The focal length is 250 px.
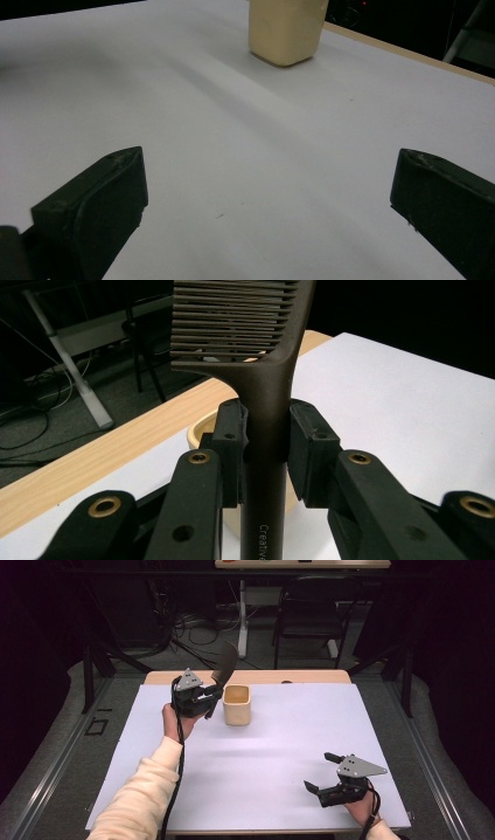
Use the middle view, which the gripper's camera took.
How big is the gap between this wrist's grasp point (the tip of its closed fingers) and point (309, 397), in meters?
0.31

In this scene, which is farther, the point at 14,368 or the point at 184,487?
the point at 14,368

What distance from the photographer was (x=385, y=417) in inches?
14.50

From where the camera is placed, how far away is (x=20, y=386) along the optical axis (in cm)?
126.1

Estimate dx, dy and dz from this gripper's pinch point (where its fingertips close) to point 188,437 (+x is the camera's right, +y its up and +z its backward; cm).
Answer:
(-5.8, -1.2, -9.4)

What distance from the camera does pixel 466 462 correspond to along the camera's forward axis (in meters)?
0.31

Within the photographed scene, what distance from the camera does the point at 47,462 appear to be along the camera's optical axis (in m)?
1.15

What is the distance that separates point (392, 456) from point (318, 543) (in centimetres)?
15.3

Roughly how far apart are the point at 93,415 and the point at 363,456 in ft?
4.94

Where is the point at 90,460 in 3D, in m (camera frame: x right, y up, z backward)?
(-0.222, -0.057, -0.356)

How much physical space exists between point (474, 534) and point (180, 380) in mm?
1590

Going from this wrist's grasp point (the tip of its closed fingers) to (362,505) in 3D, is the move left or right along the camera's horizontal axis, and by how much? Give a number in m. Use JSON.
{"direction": "right", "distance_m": 0.017}

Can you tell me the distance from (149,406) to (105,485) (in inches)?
46.13

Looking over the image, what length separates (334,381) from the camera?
0.43 m

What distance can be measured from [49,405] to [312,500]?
5.899 feet

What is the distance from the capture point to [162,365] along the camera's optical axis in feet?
5.49

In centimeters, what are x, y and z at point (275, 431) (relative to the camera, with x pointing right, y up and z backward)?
(1.1, -0.4, -9.9)

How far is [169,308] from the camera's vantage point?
128.5cm

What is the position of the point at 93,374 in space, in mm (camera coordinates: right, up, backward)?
(-1013, 305, -1659)

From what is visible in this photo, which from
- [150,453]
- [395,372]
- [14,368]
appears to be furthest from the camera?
[14,368]

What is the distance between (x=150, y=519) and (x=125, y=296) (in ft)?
3.31

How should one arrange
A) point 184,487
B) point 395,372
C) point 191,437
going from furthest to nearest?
point 395,372
point 191,437
point 184,487

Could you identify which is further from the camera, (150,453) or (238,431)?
(150,453)

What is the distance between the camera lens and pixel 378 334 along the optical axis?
111.8 centimetres

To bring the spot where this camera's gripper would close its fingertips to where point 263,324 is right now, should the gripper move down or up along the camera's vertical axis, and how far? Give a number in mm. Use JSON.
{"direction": "up", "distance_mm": 38}

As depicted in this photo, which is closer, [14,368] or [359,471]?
[359,471]

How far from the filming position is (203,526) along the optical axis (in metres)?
0.05
